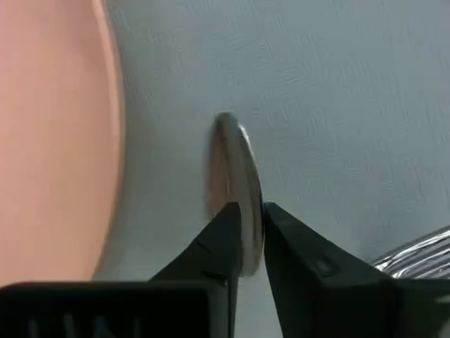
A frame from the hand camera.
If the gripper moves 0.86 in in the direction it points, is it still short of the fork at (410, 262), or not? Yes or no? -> No
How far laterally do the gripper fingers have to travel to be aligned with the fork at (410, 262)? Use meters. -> Right: 0.067 m
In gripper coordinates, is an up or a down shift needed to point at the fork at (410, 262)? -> Down
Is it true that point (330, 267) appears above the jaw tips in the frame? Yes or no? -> No
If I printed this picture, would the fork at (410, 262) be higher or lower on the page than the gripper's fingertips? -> Lower
